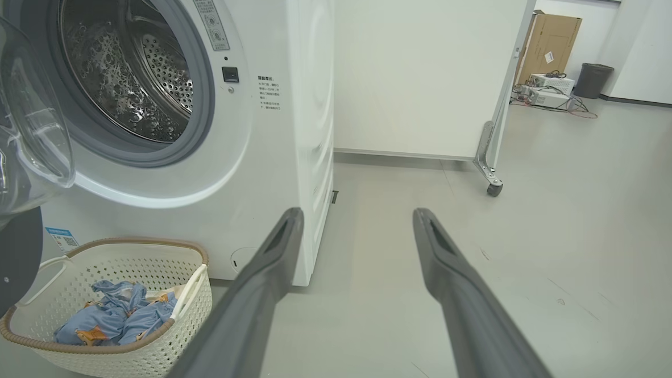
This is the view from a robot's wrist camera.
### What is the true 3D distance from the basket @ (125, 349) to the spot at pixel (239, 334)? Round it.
18 inches

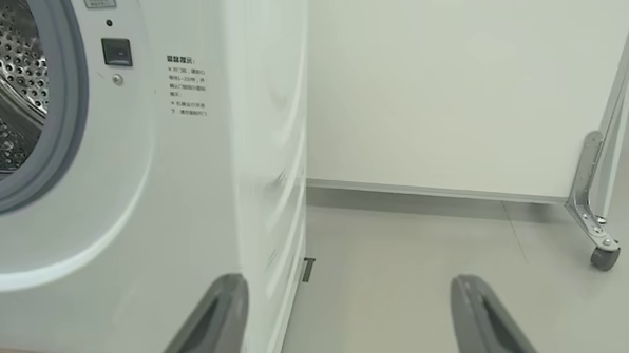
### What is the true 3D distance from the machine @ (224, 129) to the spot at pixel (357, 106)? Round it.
27 inches

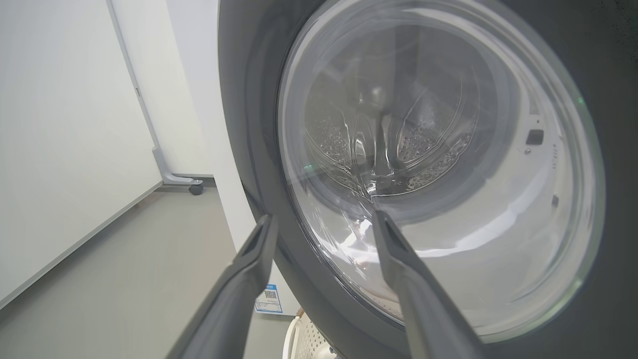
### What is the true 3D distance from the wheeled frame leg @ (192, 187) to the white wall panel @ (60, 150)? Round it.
18 inches

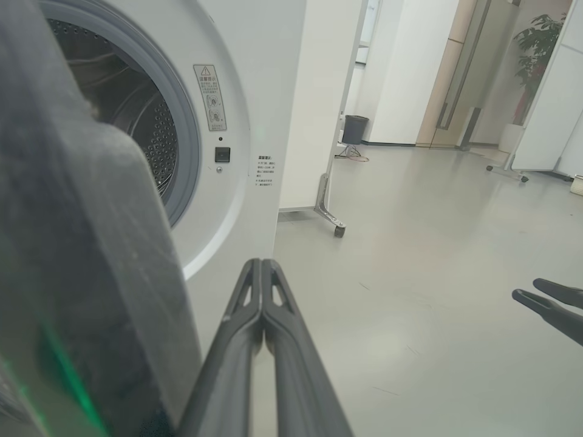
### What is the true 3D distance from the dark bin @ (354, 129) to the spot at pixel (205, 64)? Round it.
126 inches

